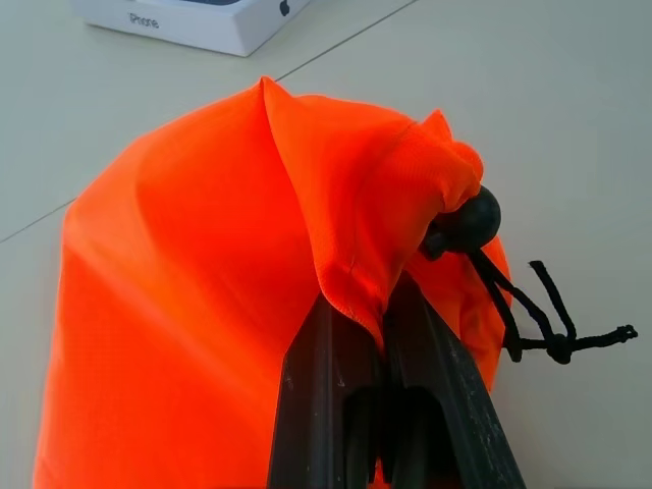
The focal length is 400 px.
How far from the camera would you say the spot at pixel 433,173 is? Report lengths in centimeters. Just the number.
7.8
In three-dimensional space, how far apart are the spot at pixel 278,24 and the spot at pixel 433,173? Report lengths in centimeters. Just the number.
23.8
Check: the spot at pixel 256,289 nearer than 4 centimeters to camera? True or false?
False
